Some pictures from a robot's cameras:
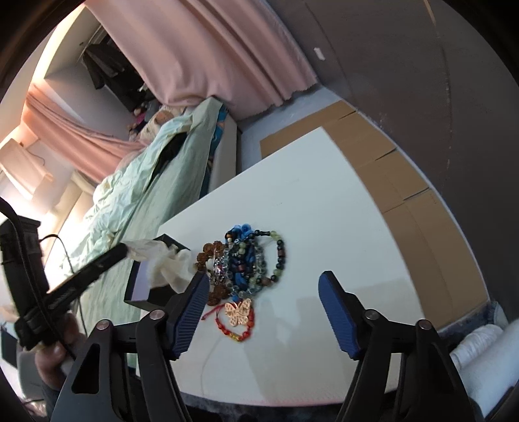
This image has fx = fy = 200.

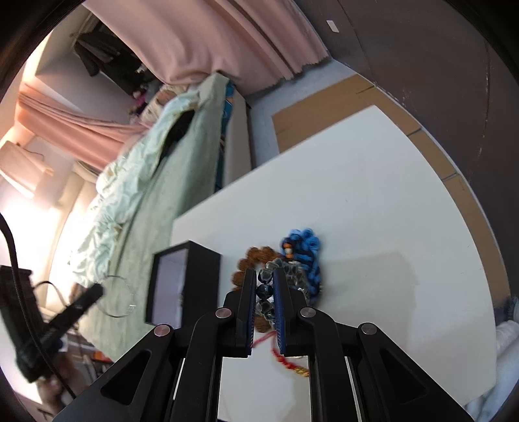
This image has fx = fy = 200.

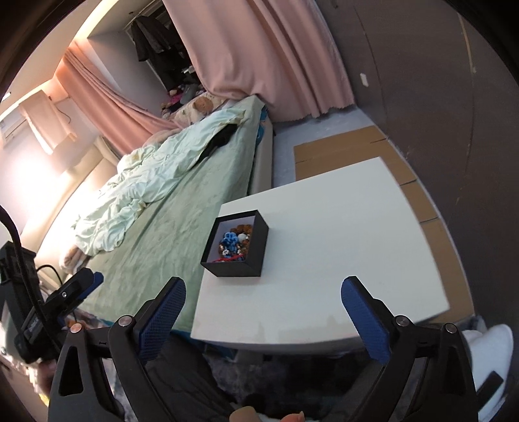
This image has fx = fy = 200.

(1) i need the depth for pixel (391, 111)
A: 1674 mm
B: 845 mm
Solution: B
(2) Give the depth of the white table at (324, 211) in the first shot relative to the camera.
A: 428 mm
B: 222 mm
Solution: B
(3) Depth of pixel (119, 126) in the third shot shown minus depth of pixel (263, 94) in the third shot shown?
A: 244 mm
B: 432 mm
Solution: A
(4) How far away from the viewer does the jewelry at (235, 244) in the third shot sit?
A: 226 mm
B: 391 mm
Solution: B
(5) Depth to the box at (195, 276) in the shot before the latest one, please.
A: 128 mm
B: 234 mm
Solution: B
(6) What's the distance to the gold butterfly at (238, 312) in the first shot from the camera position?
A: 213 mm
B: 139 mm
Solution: A
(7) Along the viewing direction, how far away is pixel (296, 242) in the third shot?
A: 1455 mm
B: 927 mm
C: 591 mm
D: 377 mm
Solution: D
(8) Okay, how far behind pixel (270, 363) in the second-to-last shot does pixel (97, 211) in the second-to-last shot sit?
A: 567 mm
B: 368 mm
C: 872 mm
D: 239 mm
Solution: C
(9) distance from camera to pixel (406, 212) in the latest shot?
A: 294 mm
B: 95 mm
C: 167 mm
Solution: A
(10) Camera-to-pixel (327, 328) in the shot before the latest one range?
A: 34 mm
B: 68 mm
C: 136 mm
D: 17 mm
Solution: B
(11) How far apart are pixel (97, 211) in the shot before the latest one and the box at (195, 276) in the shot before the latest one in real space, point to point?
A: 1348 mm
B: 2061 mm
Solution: A
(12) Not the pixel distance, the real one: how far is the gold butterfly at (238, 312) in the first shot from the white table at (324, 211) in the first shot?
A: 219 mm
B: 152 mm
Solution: B
